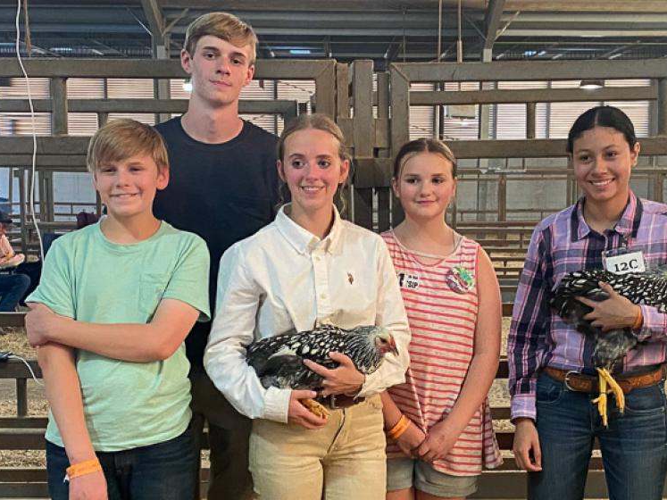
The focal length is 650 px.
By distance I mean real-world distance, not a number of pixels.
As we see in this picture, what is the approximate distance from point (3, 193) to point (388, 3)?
9.13m

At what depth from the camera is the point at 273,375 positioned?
4.36 feet

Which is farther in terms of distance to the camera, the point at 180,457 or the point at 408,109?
the point at 408,109

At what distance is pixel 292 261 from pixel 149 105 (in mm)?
2302

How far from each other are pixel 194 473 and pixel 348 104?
3.51 ft

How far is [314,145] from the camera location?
1.39 metres

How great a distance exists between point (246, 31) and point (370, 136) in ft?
1.50

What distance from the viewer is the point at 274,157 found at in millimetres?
1642

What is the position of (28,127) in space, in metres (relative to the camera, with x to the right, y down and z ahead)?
(-5.71, -2.30, 12.51)

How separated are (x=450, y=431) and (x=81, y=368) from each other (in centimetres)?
80

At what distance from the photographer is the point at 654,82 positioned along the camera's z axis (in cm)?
231

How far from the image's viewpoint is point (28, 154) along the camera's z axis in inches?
75.6

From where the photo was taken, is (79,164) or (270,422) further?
(79,164)

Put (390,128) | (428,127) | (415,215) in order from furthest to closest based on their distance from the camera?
(428,127)
(390,128)
(415,215)

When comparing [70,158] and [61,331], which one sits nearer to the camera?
[61,331]

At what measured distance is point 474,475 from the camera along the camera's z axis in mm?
1514

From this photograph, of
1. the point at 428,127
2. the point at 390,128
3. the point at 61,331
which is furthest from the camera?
the point at 428,127

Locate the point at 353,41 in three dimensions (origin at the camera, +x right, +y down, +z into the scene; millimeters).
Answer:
(332, -3469, 10780)

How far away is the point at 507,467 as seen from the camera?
2.80 metres

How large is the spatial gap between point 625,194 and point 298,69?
3.12ft

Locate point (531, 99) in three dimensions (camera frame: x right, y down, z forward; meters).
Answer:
(0.92, -0.70, 2.97)

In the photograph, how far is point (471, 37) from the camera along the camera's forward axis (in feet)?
32.7

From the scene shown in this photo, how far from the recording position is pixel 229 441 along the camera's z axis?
1.69m
